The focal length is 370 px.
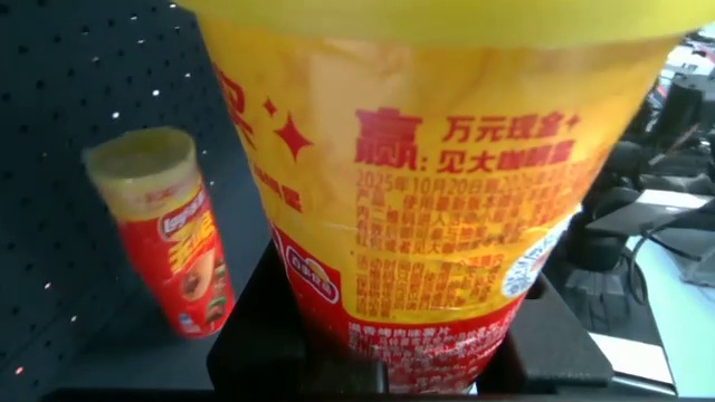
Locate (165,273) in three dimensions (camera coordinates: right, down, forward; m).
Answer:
(-0.152, 0.054, 0.290)

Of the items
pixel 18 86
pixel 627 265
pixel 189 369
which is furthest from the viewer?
pixel 627 265

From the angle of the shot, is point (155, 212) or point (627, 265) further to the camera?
point (627, 265)

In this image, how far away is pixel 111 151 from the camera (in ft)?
0.83

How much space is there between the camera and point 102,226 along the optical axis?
0.34 meters

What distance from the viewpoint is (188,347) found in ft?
1.19

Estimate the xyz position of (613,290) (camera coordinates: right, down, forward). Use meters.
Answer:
(0.371, 0.123, 0.523)

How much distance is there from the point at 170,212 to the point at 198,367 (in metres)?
0.17

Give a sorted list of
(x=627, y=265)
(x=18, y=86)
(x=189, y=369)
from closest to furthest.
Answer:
(x=18, y=86) < (x=189, y=369) < (x=627, y=265)

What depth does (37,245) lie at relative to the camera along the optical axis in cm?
28.5

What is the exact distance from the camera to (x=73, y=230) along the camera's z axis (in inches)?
12.26

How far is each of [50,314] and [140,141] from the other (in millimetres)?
178

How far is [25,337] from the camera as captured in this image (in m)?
0.29

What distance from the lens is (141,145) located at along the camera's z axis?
261mm

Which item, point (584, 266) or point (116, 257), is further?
point (584, 266)

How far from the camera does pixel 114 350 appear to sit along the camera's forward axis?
35.2 cm

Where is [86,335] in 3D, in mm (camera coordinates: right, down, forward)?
(-259, 125, 347)

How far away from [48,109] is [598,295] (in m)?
0.65

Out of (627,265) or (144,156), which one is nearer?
(144,156)

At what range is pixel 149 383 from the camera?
13.06 inches

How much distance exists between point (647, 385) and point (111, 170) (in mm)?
575

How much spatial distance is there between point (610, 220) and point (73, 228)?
597 mm

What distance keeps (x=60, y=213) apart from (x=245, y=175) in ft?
0.98
